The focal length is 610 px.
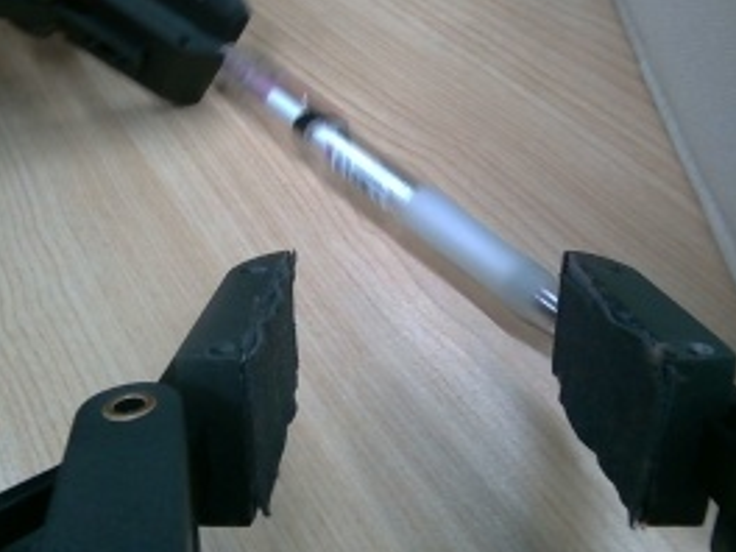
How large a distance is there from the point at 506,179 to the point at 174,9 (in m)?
0.113

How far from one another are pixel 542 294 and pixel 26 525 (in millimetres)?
101

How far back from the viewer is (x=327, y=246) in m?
0.148

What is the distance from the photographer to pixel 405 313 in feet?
0.441

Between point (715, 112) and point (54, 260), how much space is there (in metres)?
0.161

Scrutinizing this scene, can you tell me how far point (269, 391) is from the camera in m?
0.076

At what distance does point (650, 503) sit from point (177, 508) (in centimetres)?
5.5

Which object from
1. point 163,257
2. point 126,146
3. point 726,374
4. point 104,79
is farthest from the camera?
point 104,79

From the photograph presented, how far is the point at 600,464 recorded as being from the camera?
83mm

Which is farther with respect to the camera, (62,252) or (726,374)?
(62,252)

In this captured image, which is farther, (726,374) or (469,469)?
(469,469)

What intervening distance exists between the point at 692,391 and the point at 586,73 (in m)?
0.133

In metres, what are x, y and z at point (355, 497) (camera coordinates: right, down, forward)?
(-0.002, 0.041, 0.113)

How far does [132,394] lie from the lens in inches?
2.68

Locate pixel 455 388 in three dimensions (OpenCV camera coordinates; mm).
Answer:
(18, 23, 123)

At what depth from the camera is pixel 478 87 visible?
17.6 cm

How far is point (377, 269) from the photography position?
0.142 m

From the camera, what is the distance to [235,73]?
18.9 cm

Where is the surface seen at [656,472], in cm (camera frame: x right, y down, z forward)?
(3.4, 2.3, 7.1)

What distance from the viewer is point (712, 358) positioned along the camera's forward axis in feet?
0.216

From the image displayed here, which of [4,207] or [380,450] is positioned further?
[4,207]

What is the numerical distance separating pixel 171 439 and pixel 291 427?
0.063 m

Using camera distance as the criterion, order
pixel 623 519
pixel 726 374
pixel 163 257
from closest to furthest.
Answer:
pixel 726 374 → pixel 623 519 → pixel 163 257
